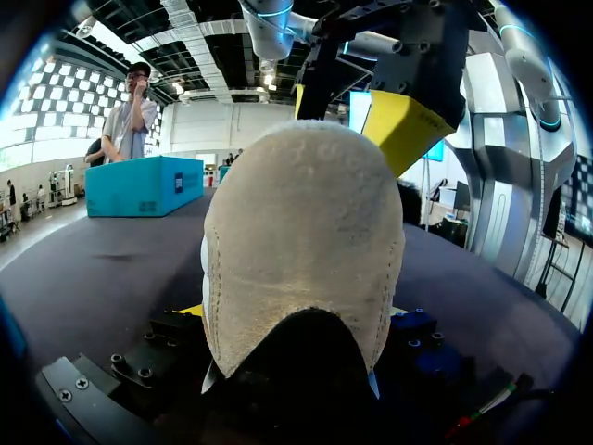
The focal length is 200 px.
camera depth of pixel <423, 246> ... 12.6 in
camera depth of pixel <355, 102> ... 65.9 in
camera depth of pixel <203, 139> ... 229.3 in
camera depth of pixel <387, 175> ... 2.1 in
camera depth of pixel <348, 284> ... 2.1 in
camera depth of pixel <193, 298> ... 5.8 in
